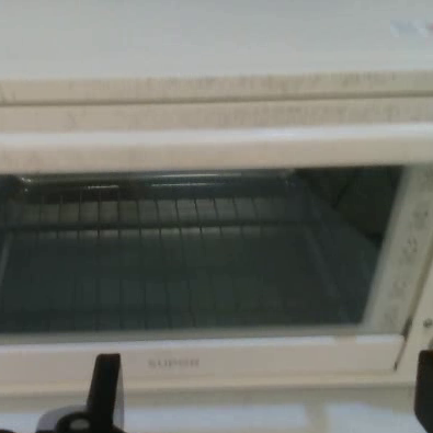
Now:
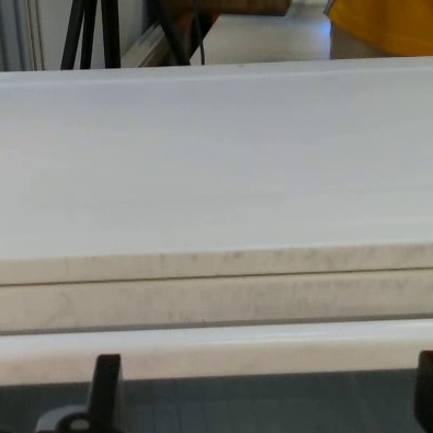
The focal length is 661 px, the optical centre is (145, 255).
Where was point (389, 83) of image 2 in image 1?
out of view
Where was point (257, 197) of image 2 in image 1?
[229, 43]
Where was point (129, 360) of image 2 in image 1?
[122, 156]
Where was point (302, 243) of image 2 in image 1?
[261, 71]
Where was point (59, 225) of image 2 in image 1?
[64, 59]
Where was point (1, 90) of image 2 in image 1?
out of view
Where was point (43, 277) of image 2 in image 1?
[52, 97]
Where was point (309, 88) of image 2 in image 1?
out of view
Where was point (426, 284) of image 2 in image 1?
[362, 109]
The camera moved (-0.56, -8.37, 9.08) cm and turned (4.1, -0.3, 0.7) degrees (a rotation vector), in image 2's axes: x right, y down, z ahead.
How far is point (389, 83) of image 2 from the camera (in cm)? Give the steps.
In image 1: out of view, so can't triangulate
Estimated depth ≈ 55.4 cm
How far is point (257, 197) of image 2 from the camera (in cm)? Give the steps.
In image 1: (229, 43)
Lens distortion: small
Corrected for the turn = (229, 43) rotated by (-4.1, 0.3, -0.7) degrees = (229, 93)
Parallax in y = 93 - 197 = -104 px
Pixels from centre = 93 - 255 = -162 px
Depth = (focal length × move down - pixels from centre × move ahead) / parallax = (661 × (-8.37) - (-162) × 9.08) / (-104) = (-5532.57 - (-1470.96)) / (-104) = -4061.61 / (-104) = 39.1 cm
